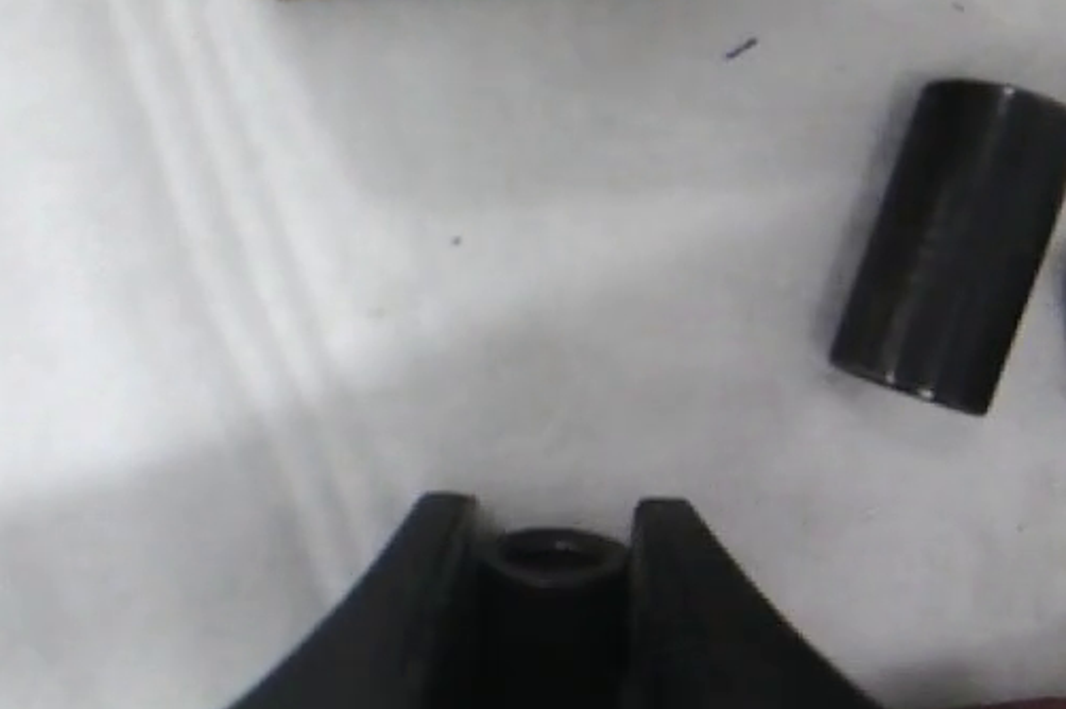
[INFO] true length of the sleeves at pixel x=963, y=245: 3.4 cm
